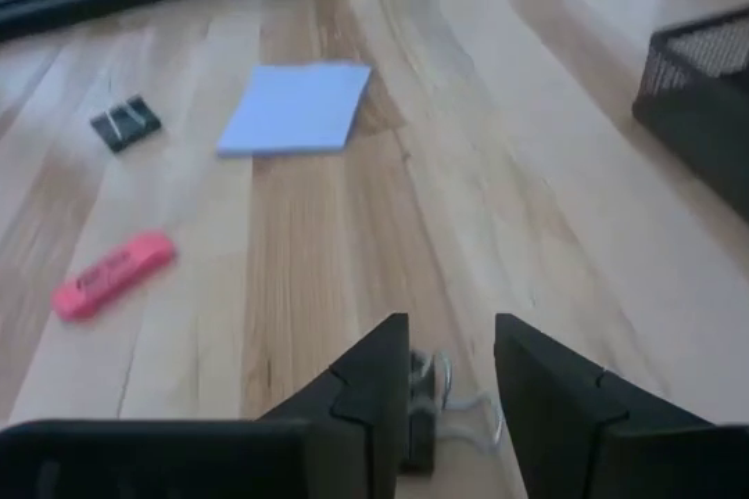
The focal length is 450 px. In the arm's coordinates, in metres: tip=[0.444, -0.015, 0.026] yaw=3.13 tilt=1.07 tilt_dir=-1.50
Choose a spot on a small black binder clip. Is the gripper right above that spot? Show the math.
Small black binder clip: pixel (429, 402)
Where the gripper would land: (461, 394)
Gap right in the image ≈ -0.010 m
Gap up in the image ≈ -0.004 m
Image right, in the arm's axes = (cos(yaw), sin(yaw)) = (cos(3.13), sin(3.13)) = (-1.000, 0.012)
Image up, in the arm's axes = (-sin(yaw), cos(yaw)) = (-0.012, -1.000)
Move = gap right × image right + gap up × image up = -0.010 × (-1.000, 0.012) + (-0.004) × (-0.012, -1.000) = (0.010, 0.004) m
Goal = tip + move = (0.444, -0.015) + (0.010, 0.004) = (0.454, -0.011) m
Length of the move = √(0.010² + 0.004²) = 0.011 m
Lined up (within 0.02 m)? 0.011 < 0.02, so yes
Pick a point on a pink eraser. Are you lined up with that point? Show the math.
Pink eraser: pixel (111, 272)
Where the gripper would land: (461, 394)
Gap right in the image ≈ -0.144 m
Gap up in the image ≈ 0.059 m
Image right, in the arm's axes = (cos(yaw), sin(yaw)) = (cos(3.13), sin(3.13)) = (-1.000, 0.012)
Image up, in the arm's axes = (-sin(yaw), cos(yaw)) = (-0.012, -1.000)
Move = gap right × image right + gap up × image up = -0.144 × (-1.000, 0.012) + 0.059 × (-0.012, -1.000) = (0.143, -0.061) m
Goal = tip + move = (0.444, -0.015) + (0.143, -0.061) = (0.587, -0.076) m
Length of the move = √(0.143² + (-0.061)²) = 0.155 m
Lined up (within 0.02 m)? 0.155 ≥ 0.02, so no
